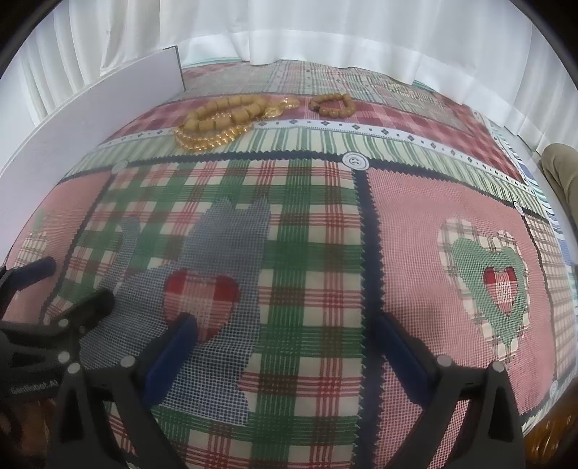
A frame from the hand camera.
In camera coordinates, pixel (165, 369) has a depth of 2.6 in.
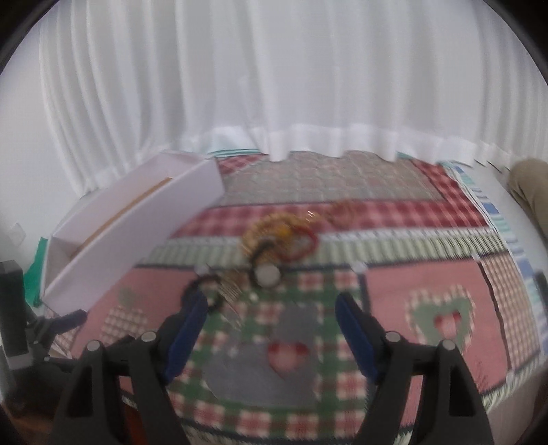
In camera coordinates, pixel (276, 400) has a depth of 6.8 in.
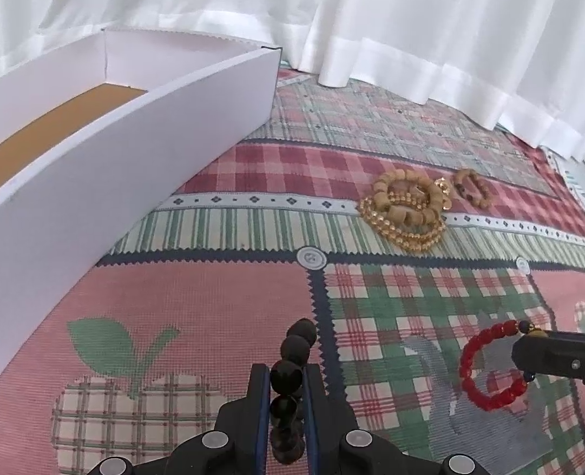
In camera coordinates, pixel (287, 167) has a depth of 13.1 in.
